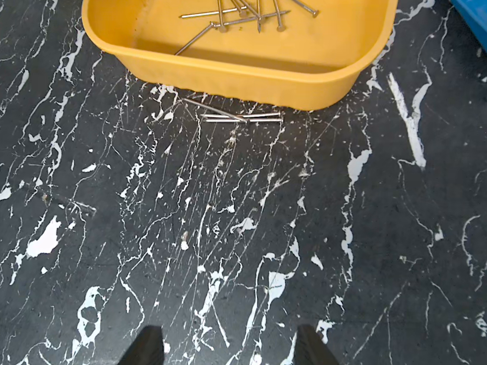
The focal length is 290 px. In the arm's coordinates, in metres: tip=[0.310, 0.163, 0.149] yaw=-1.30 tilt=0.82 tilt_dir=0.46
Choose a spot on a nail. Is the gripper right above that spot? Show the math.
Nail: pixel (282, 27)
Where the gripper would land: (265, 308)
Offset right in the picture ≈ 0.024 m
Offset up in the picture ≈ 0.232 m
Picture right, in the arm's axes = (cos(yaw), sin(yaw)) = (cos(-1.30), sin(-1.30)) = (0.267, -0.964)
Picture up, in the arm's axes = (-sin(yaw), cos(yaw)) = (0.964, 0.267)
Move = offset right * picture right + offset up * picture up = 0.024 * (0.267, -0.964) + 0.232 * (0.964, 0.267) = (0.230, 0.039) m
Target = tip + move = (0.310, 0.163) + (0.230, 0.039) = (0.540, 0.202) m
Length of the move = sqrt(0.230^2 + 0.039^2) = 0.233 m
Lined up (within 0.02 m)? 0.233 >= 0.02, so no
